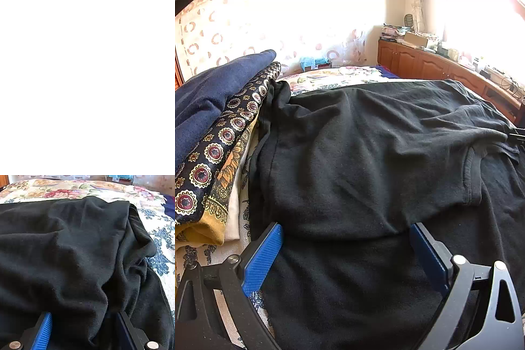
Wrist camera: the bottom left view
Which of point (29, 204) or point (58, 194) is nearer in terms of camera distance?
point (29, 204)

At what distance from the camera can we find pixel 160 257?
17.6 centimetres

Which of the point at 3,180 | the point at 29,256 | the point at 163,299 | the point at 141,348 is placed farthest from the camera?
the point at 3,180

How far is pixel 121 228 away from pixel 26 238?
10.5 cm

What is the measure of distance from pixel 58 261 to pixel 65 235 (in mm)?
35

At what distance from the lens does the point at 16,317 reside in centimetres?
11.6

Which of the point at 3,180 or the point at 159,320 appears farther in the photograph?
the point at 3,180

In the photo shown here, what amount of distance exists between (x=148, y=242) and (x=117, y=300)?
79 millimetres

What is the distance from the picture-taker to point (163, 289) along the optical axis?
14.5 centimetres

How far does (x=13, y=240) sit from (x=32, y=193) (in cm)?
108.3

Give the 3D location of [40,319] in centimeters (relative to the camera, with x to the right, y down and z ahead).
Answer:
(-3.1, 3.8, 9.8)

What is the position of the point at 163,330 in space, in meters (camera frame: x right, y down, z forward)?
(0.058, 0.050, 0.102)

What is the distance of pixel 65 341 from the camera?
101 mm

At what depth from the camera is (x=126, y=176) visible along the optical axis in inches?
64.18

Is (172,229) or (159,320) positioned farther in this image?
(172,229)

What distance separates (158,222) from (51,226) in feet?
0.551

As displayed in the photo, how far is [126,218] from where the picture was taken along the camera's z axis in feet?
0.591

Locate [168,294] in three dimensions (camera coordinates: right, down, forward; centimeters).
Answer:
(8.1, 3.0, 14.1)

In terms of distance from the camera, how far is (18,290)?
0.125m

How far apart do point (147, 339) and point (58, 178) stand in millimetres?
2177

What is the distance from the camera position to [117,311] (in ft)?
0.364

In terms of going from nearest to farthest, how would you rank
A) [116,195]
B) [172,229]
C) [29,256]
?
[29,256], [172,229], [116,195]

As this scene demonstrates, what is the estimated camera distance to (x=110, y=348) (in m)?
0.096
